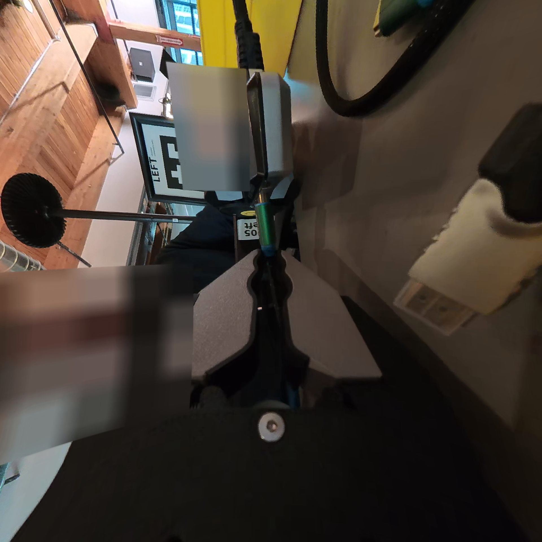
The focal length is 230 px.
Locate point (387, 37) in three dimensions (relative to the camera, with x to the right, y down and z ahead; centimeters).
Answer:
(5.3, -10.6, 10.3)

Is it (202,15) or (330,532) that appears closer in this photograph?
(330,532)

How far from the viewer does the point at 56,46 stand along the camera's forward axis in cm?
329.4

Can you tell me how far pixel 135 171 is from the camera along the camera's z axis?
13.964ft

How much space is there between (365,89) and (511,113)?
8.4 centimetres

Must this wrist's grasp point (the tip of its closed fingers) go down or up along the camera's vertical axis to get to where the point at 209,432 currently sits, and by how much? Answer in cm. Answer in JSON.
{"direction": "down", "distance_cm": 4.9}

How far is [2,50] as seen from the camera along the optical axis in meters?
2.60

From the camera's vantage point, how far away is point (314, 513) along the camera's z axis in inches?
1.53

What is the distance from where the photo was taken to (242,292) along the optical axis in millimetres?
95

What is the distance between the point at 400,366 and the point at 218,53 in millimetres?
355

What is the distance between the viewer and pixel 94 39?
364.1 cm

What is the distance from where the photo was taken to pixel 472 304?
0.06 metres

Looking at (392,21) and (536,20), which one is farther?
(392,21)

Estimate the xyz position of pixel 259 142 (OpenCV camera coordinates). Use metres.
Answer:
(-0.006, -0.065, 0.115)

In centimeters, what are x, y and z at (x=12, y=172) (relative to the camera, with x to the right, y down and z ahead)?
(-269.6, -102.9, 237.2)

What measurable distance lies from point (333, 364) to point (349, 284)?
0.07 metres

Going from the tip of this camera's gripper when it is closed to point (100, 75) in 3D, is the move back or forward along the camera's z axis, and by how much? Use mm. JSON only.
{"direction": "forward", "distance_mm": 4195}

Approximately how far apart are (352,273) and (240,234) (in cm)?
18.7

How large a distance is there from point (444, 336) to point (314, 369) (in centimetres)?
4.4

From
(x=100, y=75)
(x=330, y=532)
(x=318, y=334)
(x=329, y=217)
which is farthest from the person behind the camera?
(x=100, y=75)

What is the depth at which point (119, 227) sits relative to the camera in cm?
378.9

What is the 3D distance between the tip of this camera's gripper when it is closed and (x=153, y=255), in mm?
4958

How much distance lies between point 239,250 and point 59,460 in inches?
151.02

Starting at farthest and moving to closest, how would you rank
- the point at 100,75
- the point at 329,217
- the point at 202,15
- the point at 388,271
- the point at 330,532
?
1. the point at 100,75
2. the point at 202,15
3. the point at 329,217
4. the point at 388,271
5. the point at 330,532

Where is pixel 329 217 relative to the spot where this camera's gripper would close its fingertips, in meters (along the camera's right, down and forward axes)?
(0.042, -0.023, 0.007)

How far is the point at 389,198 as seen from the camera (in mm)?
100

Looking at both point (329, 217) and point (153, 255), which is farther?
point (153, 255)
